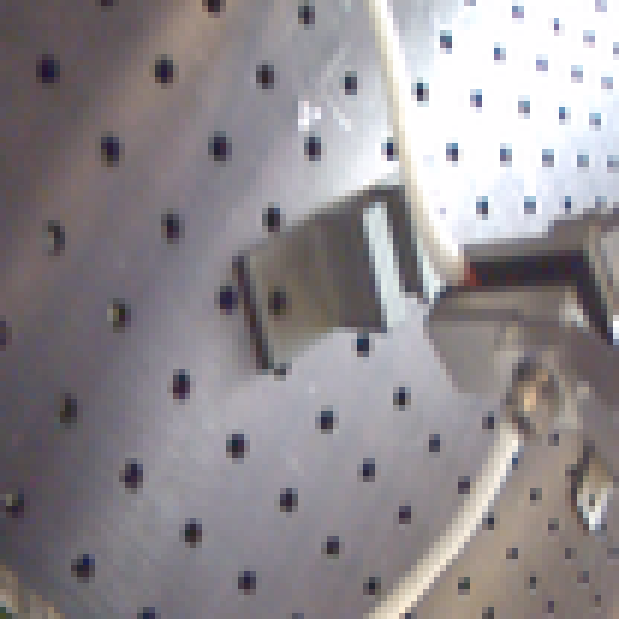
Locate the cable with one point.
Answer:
(389,56)

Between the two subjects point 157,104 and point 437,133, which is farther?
point 437,133

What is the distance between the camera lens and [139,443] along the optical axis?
176 mm

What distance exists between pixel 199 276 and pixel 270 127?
43 mm

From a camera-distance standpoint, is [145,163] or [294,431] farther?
[294,431]

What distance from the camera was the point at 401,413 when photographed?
0.23 m

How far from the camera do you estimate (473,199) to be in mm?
253

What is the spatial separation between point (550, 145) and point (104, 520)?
23.6 centimetres

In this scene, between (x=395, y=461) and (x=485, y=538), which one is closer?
(x=395, y=461)

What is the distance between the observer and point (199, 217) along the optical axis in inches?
7.28

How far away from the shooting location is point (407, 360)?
0.23 meters

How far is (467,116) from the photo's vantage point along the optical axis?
0.820 feet

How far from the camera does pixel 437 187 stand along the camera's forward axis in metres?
0.24

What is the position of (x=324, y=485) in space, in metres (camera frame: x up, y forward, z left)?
(-0.046, 0.214, -0.005)

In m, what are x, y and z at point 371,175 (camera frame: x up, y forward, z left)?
(0.036, 0.221, -0.022)

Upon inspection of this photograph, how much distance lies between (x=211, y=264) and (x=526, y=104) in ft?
0.56

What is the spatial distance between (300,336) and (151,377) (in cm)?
5.0

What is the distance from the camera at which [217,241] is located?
18.8 cm
